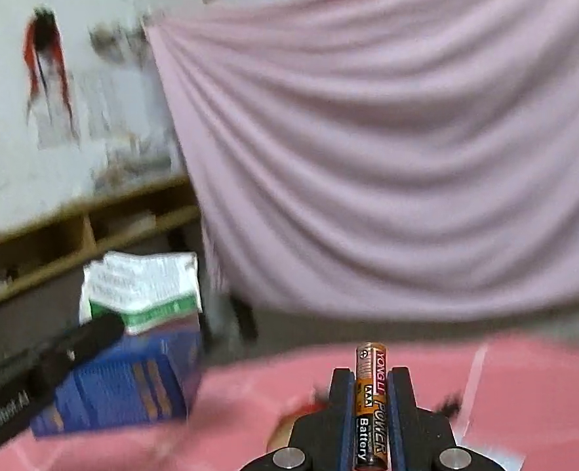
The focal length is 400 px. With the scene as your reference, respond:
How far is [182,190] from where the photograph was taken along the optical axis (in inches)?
54.69

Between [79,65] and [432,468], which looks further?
[79,65]

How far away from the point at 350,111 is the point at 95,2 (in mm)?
1228

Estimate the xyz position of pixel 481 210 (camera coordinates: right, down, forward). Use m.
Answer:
(0.481, -0.072, 0.938)

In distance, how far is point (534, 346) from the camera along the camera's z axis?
309 millimetres

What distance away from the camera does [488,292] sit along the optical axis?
981 millimetres

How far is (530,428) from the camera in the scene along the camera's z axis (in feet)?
0.702

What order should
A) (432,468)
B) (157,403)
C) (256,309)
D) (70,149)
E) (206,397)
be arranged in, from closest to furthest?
1. (432,468)
2. (157,403)
3. (206,397)
4. (70,149)
5. (256,309)

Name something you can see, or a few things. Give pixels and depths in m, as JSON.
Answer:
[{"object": "battery", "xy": [371, 407], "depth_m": 0.103}]

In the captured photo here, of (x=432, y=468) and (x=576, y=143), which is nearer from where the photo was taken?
(x=432, y=468)

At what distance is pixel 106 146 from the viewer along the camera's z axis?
142.7 cm

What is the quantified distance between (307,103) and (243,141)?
0.255 metres

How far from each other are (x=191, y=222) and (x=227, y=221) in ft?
0.553

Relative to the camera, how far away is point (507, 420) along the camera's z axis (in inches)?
9.13

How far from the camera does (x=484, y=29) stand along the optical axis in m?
0.803

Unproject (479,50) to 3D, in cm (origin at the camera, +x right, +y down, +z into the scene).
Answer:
(43.4, -46.4, 82.5)

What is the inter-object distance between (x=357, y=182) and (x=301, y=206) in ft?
0.612

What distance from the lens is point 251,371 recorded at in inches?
15.89
